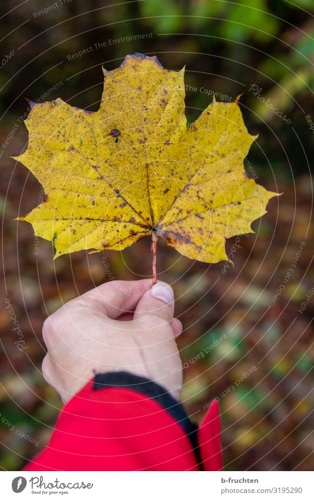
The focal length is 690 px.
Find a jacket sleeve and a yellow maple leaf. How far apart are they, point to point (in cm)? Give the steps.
Jacket sleeve: at (128, 430), depth ≈ 51.6 cm
Yellow maple leaf: at (142, 167), depth ≈ 49.8 cm
Gap across the image ≈ 19.6 cm
Depth gap = 51.6 - 49.8 = 1.8 cm
Straight-line distance = √(gap across the image² + depth gap²) = √(19.6² + 1.8²) = 19.7 cm
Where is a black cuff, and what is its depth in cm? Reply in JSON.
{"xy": [151, 394], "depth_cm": 52.9}
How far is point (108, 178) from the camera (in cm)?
50.4
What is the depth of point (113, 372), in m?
0.536
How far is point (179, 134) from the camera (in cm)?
49.1
